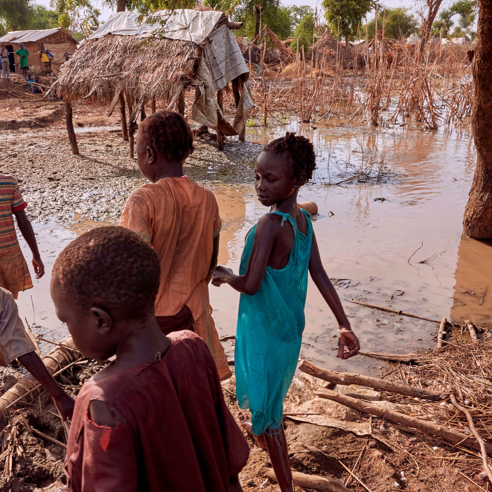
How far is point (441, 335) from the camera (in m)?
3.893
